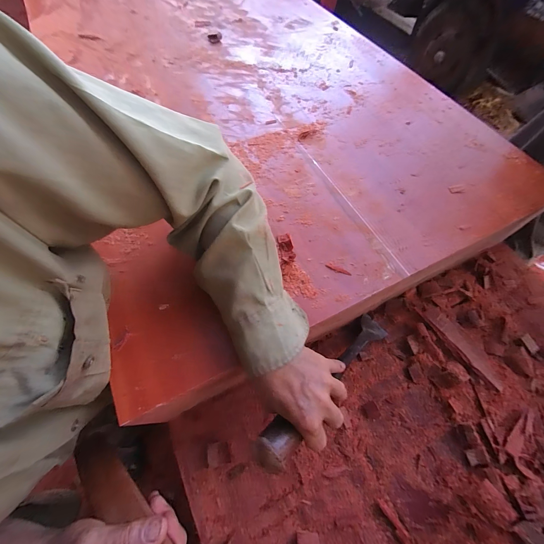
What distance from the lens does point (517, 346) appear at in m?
0.461

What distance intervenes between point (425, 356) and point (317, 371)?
0.930 feet

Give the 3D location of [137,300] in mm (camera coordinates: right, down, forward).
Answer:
(-170, 36, 335)

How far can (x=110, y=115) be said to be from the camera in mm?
175

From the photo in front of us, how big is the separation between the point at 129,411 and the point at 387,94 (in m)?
0.735

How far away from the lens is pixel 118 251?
0.364m

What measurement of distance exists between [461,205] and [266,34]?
26.00 inches

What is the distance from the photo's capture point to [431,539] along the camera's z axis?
35.5cm

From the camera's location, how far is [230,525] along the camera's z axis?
13.83 inches

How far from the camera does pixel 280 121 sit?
0.519 metres

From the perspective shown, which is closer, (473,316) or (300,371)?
(300,371)

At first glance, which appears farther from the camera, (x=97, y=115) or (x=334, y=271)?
(x=334, y=271)

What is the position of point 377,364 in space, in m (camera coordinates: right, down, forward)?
(0.184, 0.162, 0.461)

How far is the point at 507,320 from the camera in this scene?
0.488 m

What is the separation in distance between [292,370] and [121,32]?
89.1cm

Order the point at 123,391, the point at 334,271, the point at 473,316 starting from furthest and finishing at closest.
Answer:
the point at 473,316, the point at 334,271, the point at 123,391

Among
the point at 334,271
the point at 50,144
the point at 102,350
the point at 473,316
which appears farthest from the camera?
the point at 473,316

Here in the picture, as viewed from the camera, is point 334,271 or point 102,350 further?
point 334,271

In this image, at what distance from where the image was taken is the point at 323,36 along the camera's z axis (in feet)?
2.275

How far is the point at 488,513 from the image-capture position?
0.354m

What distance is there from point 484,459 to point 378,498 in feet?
0.536

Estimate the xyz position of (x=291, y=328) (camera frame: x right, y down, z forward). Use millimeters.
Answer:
(21, 61, 286)

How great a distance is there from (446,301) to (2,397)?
617 millimetres
